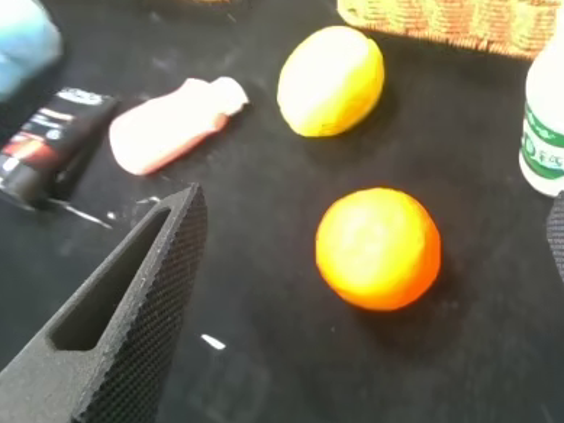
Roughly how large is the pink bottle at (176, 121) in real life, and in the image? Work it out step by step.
Actual span: about 12.1 cm
Opposite edges: (113, 155), (241, 87)
Span in pixels = sqrt((241 - 113)^2 + (155 - 87)^2) = 145 px
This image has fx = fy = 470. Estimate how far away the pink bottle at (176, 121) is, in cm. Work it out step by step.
Distance = focal length * actual span / span in pixels = 470 * 12.1 / 145 = 39.2 cm
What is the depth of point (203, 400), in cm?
33.2
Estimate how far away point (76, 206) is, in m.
0.42
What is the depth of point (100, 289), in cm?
9.0
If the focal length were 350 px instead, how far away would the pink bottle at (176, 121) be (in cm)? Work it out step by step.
Distance = focal length * actual span / span in pixels = 350 * 12.1 / 145 = 29.2 cm
